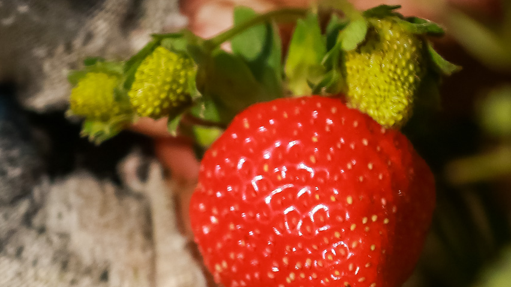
What's the 3D distance the red strawberry seen at (x=312, y=217) to the small green strawberry seen at (x=386, y=71)?
2.2 cm
How far away does the small green strawberry seen at (x=386, y=71) sit from the point where this was shot?
11.0 cm
depth of the red strawberry seen at (x=312, y=217)
11.1 cm
How wide does the small green strawberry seen at (x=386, y=71) measure?
1.1 cm
